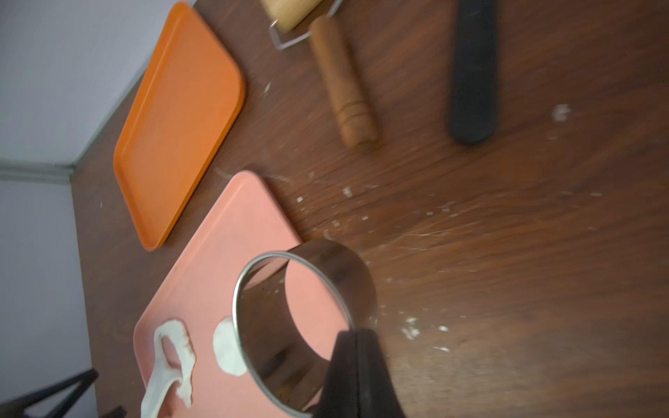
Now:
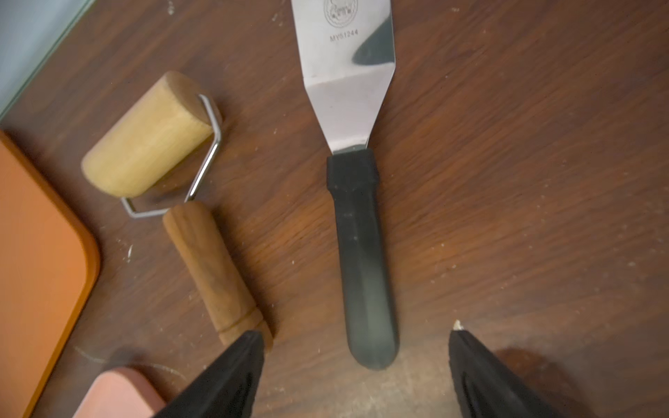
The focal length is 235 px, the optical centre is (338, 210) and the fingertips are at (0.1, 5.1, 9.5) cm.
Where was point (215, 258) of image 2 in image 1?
[345, 59]
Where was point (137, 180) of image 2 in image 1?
[293, 7]
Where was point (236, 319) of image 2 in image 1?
[356, 102]
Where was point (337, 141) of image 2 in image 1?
out of view
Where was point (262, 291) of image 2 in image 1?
[372, 102]
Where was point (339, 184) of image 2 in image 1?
out of view
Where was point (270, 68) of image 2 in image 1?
out of view
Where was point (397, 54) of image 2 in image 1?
out of view
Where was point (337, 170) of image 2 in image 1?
out of view
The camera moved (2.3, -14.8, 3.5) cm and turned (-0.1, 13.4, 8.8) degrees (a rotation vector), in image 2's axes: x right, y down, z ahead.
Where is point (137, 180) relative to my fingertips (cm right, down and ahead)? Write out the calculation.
Match in image 1: (293, 7)
Lens distortion: small, but non-square pixels can throw off triangulation
Depth ~ 17.1 cm
Right of the camera ~ -14.7 cm
Down from the camera ~ -2.0 cm
From the fingertips = (right, down, depth) - fingertips = (-14.7, -2.0, 17.1) - (0.1, 5.1, 9.5) = (-14.8, -7.1, 7.6) cm
Between the fingers? no
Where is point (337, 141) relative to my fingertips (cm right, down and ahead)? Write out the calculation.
Match in image 1: out of view, so can't triangulate
Depth ~ 15.4 cm
Right of the camera ~ -0.1 cm
Down from the camera ~ -4.2 cm
From the fingertips = (right, down, depth) - fingertips = (-0.1, -4.2, 15.4) - (0.1, 5.1, 9.5) = (-0.2, -9.3, 5.9) cm
Between the fingers? no
